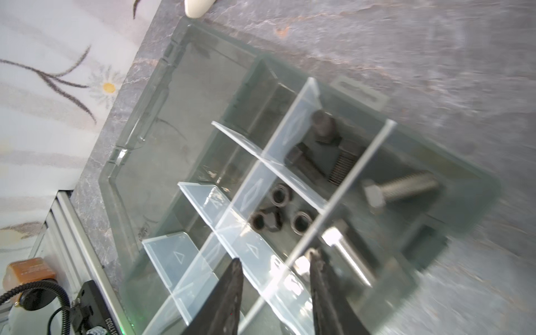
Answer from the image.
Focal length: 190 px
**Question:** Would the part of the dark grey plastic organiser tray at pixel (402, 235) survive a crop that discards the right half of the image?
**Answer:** no

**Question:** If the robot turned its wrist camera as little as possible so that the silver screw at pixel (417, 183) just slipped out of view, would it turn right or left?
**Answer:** left

